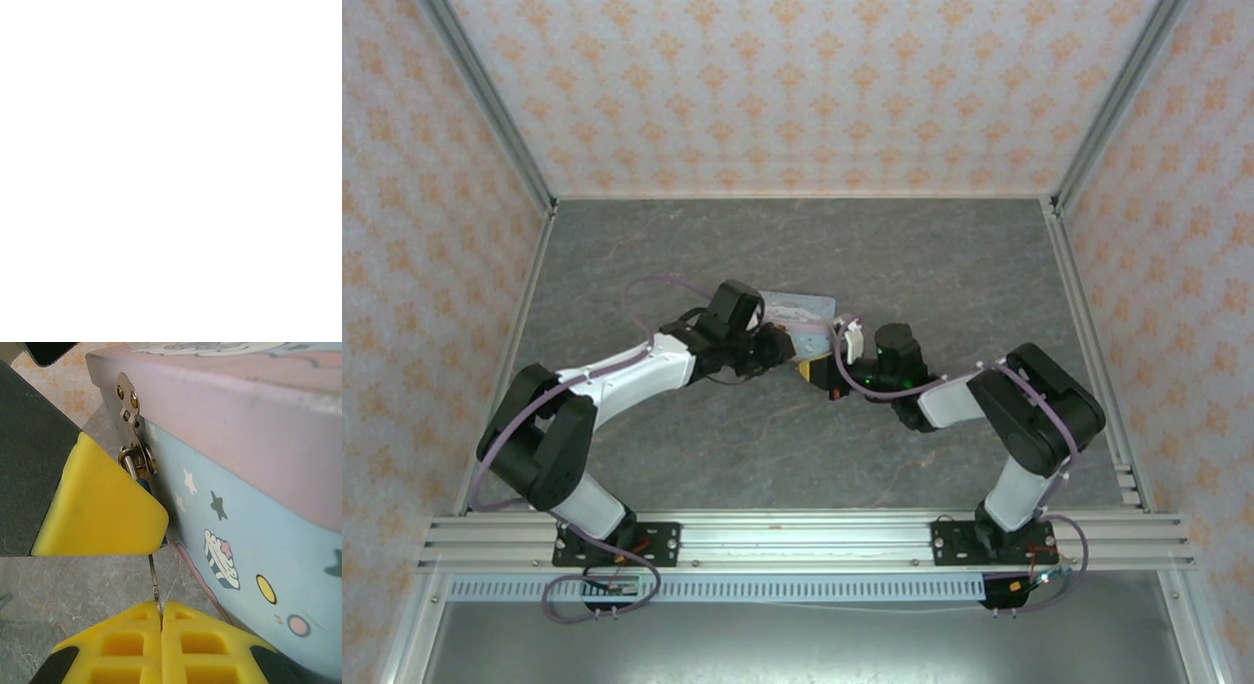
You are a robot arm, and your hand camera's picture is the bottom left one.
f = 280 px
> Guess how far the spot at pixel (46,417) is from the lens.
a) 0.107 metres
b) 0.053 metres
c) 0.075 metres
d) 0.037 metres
c)
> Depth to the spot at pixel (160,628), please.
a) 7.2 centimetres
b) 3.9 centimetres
a)
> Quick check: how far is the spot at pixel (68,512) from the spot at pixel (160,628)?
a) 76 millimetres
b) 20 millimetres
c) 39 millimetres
c)
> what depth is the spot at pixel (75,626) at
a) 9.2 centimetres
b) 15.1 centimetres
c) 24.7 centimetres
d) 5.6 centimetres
c)
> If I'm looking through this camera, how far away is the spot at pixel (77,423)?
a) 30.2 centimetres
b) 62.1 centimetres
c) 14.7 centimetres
b)
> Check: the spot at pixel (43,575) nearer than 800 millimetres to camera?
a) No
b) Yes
b)
